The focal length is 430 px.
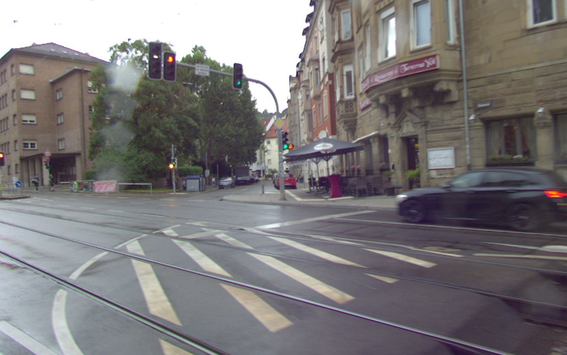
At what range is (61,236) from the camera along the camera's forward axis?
10.7m

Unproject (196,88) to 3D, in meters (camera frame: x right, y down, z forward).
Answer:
(-14.12, -14.17, 69.85)

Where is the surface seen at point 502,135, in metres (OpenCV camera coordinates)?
(7.72, -1.43, 14.98)

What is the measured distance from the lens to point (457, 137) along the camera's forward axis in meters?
15.6

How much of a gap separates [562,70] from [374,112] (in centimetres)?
926

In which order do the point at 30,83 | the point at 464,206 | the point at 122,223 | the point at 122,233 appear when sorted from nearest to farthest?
the point at 464,206 → the point at 122,233 → the point at 122,223 → the point at 30,83

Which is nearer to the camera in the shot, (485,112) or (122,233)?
(122,233)

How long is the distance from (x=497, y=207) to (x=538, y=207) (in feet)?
2.62

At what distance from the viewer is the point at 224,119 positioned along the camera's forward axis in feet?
231

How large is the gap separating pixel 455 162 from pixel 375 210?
3645 millimetres

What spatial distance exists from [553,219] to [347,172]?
65.5 ft

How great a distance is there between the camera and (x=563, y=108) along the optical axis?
1331cm

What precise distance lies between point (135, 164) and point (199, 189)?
6.75 meters

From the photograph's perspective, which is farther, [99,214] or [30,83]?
[30,83]

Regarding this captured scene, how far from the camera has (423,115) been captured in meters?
16.6

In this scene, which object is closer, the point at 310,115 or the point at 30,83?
the point at 310,115

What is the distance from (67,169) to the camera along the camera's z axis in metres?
57.4

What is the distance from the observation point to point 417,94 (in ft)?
54.0

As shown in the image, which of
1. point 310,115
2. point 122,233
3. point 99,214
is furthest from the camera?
point 310,115

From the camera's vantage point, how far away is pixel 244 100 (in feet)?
236

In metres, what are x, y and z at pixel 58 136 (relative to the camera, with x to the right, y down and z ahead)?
(-31.21, -5.58, 59.52)

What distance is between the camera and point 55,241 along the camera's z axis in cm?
976

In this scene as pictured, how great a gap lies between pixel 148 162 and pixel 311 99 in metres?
17.2
